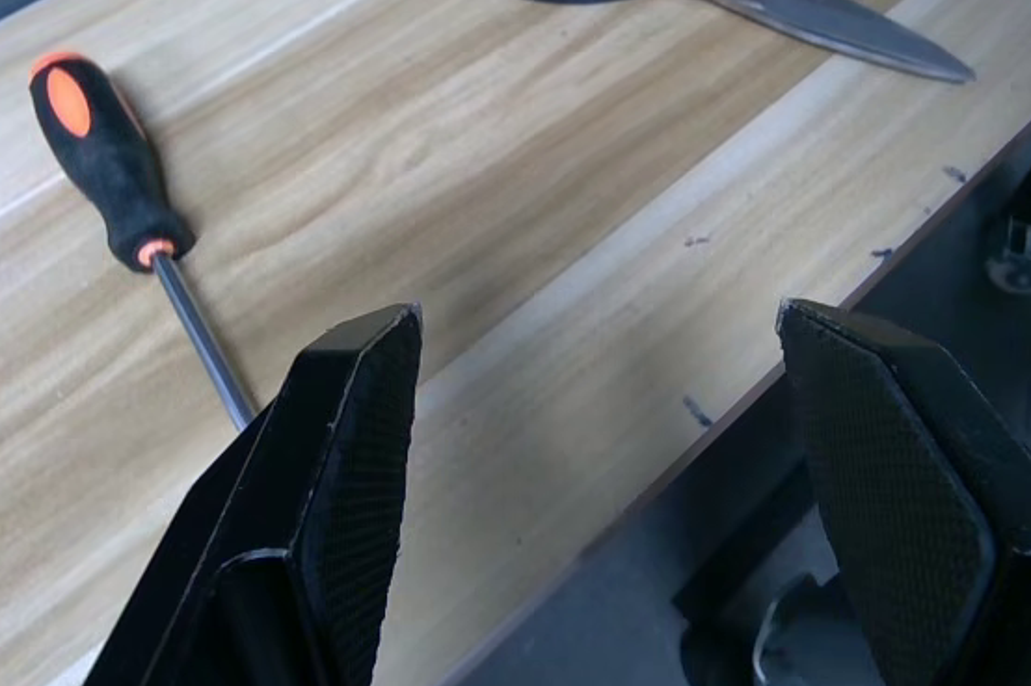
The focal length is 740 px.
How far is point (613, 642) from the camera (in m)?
0.75
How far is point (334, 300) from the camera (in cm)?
20.3
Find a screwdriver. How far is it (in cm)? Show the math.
Position in the image: (97, 140)
Endpoints: (117, 257), (181, 219)
Span in the image = √((181 − 117)² + (257 − 219)²) = 74 px
True span ≈ 2.0 cm
Distance from the camera = focal length × true span / span in the image = 740 × 2.0 / 74 = 20.0 cm
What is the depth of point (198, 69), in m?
0.26
